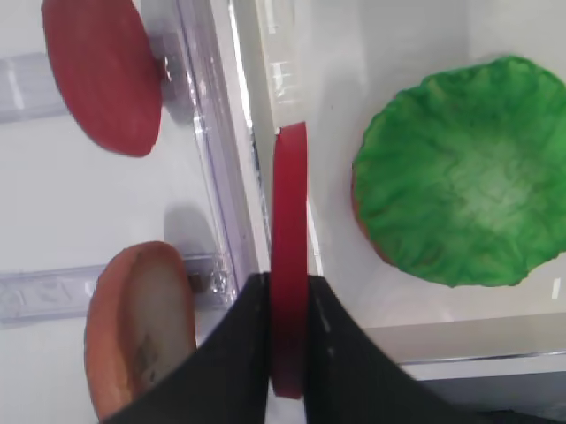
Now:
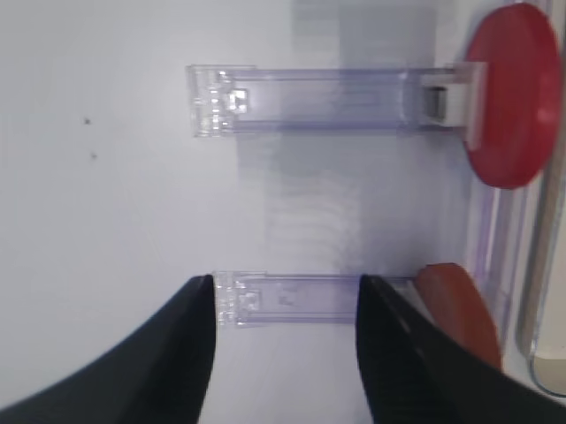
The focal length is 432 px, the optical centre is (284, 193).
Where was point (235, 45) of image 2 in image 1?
out of view
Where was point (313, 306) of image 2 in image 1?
[77, 301]
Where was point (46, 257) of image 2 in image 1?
out of view
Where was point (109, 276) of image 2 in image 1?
out of view
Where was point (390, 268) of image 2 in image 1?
hidden
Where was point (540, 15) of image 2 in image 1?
out of view
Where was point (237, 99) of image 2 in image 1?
out of view
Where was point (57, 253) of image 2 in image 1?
out of view
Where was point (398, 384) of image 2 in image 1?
on the gripper
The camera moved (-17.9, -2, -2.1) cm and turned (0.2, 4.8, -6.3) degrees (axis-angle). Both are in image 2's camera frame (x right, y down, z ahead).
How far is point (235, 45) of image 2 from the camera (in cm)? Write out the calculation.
In image 1: out of view, so can't triangulate
Estimated depth ≈ 23.6 cm
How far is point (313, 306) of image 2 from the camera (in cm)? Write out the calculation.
In image 1: (77, 301)
Lens distortion: small
With the camera's turn undone = (77, 301) rotated by (-0.2, -4.8, 6.3) degrees = (19, 281)
Shift in x = 19 − 313 = -294 px
Pixels from centre = 19 − 284 = -265 px
Depth = (focal length × move right − pixels from centre × move ahead) / shift = (432 × (-17.9) − (-265) × (-2.1)) / (-294) = (-7732.8 − 556.5) / (-294) = -8289.3 / (-294) = 28.2 cm
